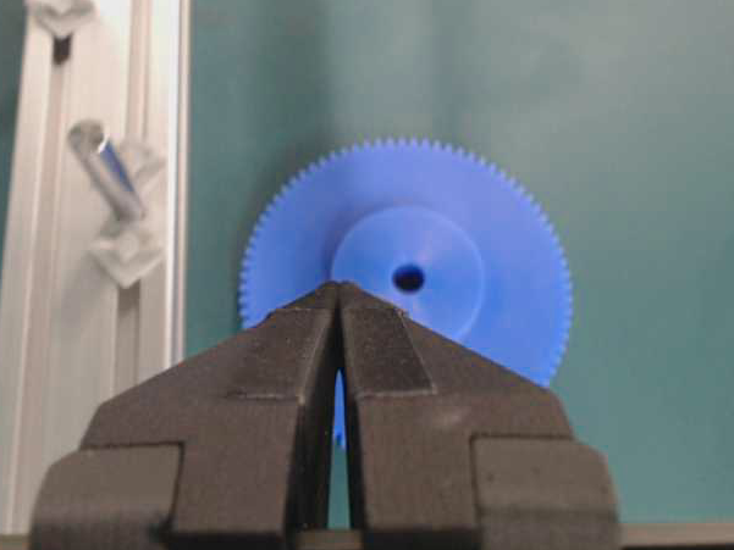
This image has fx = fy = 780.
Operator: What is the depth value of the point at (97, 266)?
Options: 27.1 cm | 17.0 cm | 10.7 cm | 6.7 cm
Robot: 27.1 cm
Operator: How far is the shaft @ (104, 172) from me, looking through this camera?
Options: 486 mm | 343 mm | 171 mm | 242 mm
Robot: 242 mm
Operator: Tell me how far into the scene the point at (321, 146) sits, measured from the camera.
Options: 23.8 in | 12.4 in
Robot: 12.4 in
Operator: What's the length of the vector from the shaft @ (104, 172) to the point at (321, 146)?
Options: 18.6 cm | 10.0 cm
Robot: 10.0 cm
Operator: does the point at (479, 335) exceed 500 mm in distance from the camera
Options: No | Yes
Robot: No
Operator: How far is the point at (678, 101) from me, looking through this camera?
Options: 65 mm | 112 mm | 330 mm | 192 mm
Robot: 330 mm
